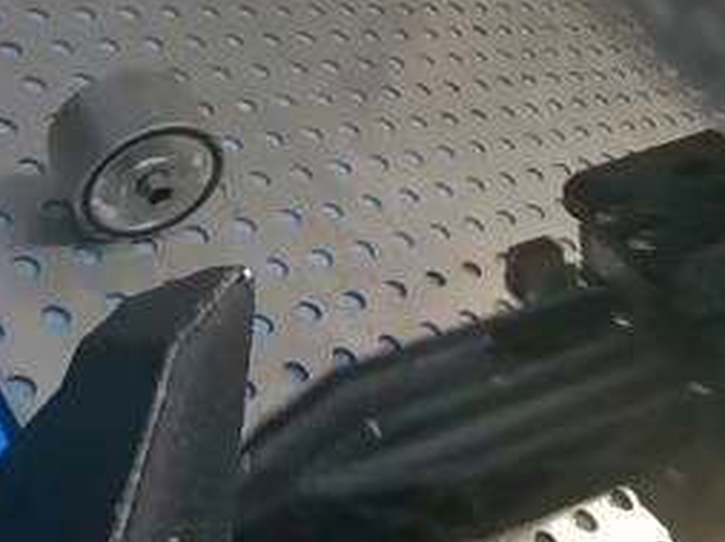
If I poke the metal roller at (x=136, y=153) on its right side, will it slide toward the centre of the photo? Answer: No.
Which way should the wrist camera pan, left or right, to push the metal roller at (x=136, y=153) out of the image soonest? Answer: Right.
